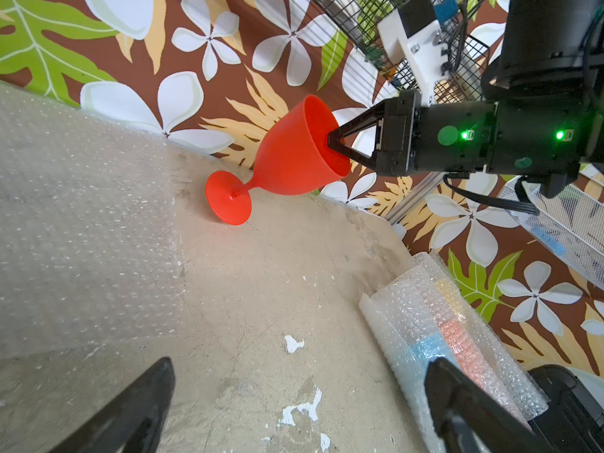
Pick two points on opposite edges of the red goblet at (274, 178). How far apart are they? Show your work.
Physical size: about 19.2 cm
Edges: (223, 220), (338, 126)
Size in the image = sqrt((338 - 223)^2 + (220 - 126)^2) = 149 px
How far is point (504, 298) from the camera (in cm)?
64.9
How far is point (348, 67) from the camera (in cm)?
47.9
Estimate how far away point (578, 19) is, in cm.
16.2
